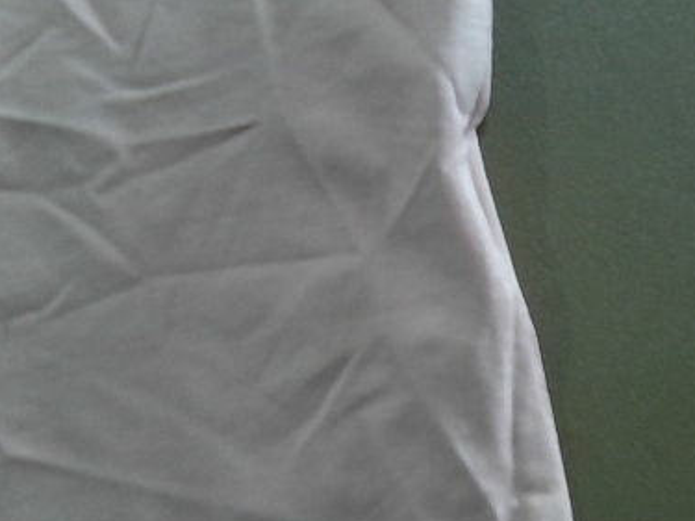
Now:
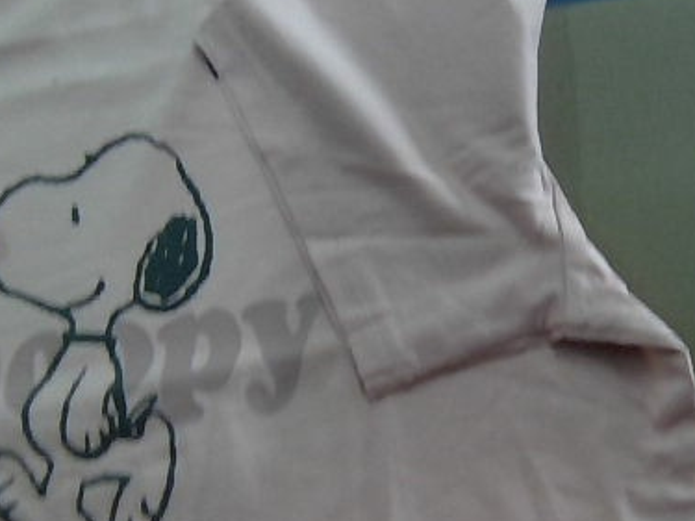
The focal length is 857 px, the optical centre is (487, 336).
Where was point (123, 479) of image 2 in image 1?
out of view
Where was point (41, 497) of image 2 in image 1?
out of view
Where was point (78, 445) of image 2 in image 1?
out of view
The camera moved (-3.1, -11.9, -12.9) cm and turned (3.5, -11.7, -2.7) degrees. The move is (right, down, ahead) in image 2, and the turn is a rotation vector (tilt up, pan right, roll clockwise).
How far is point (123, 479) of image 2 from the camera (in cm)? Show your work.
Match in image 1: out of view, so can't triangulate
Depth ≈ 33.5 cm
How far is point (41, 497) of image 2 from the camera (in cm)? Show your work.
Match in image 1: out of view, so can't triangulate
Depth ≈ 34.1 cm
